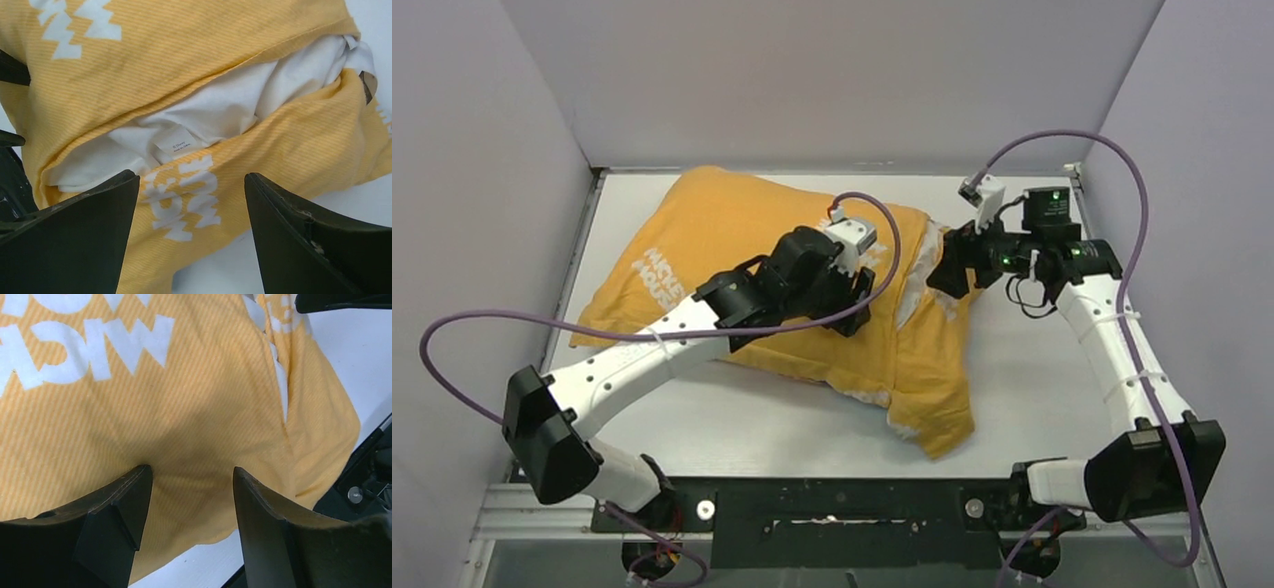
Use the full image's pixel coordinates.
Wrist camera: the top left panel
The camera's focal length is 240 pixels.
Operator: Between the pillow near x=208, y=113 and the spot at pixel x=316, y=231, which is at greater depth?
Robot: the pillow near x=208, y=113
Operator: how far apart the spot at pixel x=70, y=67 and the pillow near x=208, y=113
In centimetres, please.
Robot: 9cm
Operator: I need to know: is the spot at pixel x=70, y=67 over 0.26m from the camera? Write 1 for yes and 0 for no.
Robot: 0
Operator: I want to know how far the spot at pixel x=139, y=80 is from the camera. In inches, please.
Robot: 6in
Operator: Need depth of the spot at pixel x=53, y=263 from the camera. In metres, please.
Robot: 0.06m
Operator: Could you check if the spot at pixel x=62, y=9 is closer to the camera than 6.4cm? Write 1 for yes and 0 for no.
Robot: 0
